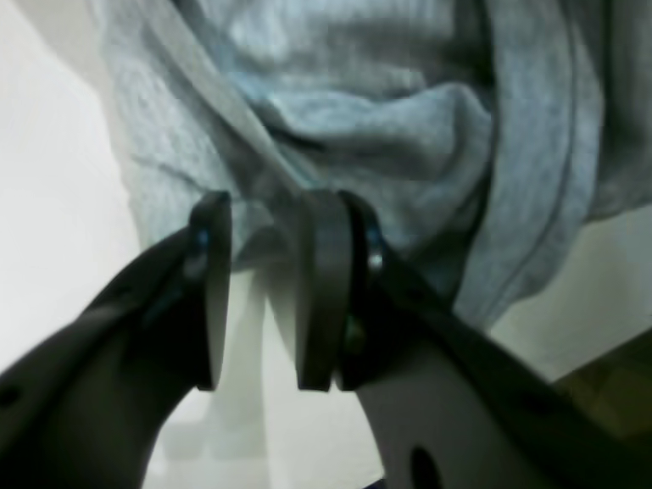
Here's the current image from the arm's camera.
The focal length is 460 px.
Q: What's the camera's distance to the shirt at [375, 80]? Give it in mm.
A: Close to 145 mm.
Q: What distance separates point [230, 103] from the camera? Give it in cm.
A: Approximately 12 cm.
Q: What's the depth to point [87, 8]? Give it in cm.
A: Looks like 14 cm.
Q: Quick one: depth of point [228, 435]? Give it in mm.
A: Point [228, 435] sits about 151 mm away.
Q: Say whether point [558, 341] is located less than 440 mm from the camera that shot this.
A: yes
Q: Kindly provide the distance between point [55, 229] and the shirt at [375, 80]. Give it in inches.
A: About 4 in.
